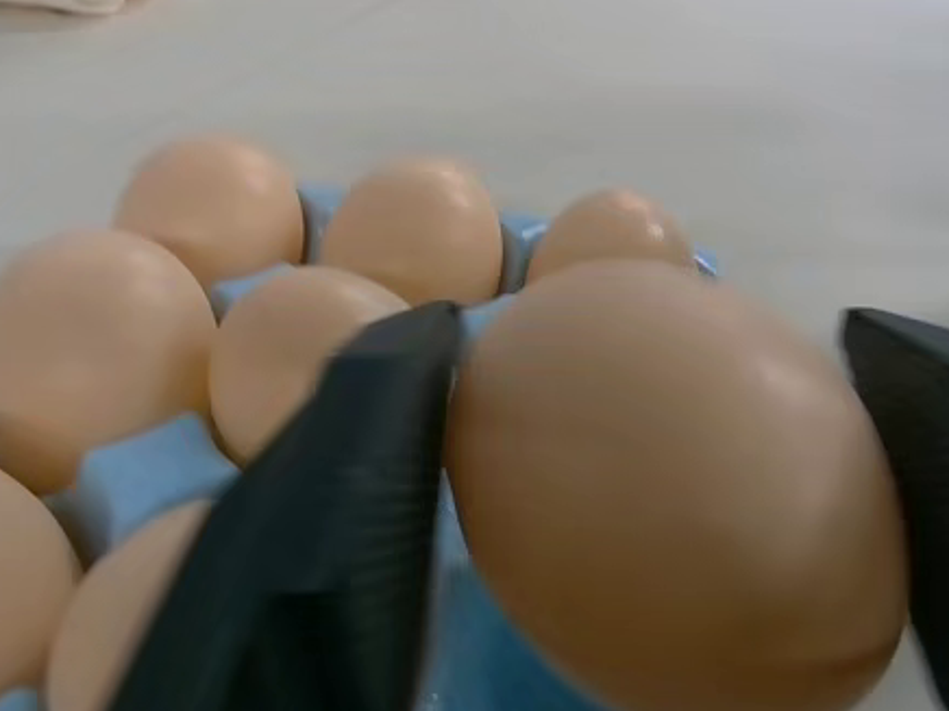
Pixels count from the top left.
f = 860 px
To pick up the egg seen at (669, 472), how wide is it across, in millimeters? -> 50 millimeters
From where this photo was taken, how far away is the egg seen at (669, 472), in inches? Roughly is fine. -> 3 inches
